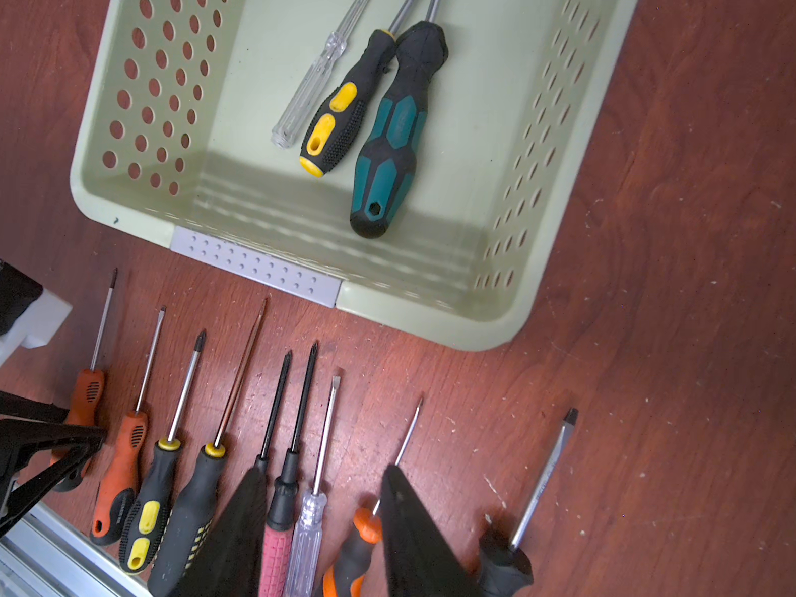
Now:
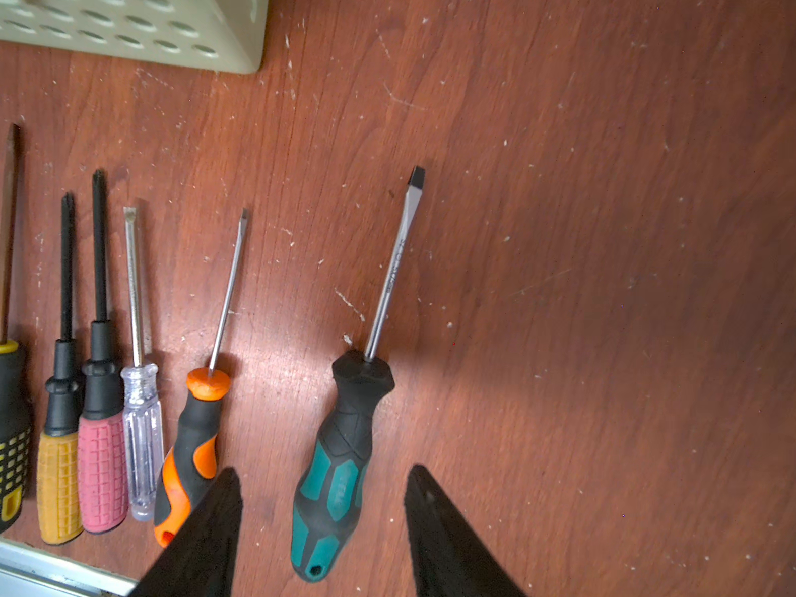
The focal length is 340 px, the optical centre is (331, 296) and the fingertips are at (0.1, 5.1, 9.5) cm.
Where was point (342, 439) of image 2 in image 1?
out of view
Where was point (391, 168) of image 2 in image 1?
[546, 395]
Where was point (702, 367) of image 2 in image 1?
out of view
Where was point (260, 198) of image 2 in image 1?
[434, 391]
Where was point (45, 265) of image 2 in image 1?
[257, 395]
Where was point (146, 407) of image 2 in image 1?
[315, 531]
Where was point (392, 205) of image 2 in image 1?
[543, 423]
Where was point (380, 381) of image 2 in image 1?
[524, 574]
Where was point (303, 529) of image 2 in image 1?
out of view
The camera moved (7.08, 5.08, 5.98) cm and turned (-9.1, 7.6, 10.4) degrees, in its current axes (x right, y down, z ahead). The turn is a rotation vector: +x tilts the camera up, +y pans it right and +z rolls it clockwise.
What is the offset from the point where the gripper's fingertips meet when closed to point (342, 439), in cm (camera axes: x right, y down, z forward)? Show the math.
In image 1: out of view, so can't triangulate
Estimated depth: about 14.3 cm
Right of the camera: about 0.5 cm
Down from the camera: about 5.6 cm
Offset = (right, down, depth) - fingertips = (0.5, 5.6, 14.3) - (0.1, 5.1, 9.5) = (0.4, 0.5, 4.8) cm
Between the fingers? no
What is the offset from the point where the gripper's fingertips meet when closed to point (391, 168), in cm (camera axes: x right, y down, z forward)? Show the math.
In image 1: (546, 395)
Lens distortion: small, but non-square pixels can throw off triangulation
Estimated depth: about 14.5 cm
Right of the camera: about 2.6 cm
Down from the camera: about -5.1 cm
Offset = (right, down, depth) - fingertips = (2.6, -5.1, 14.5) - (0.1, 5.1, 9.5) = (2.5, -10.2, 5.0) cm
Between the fingers? no
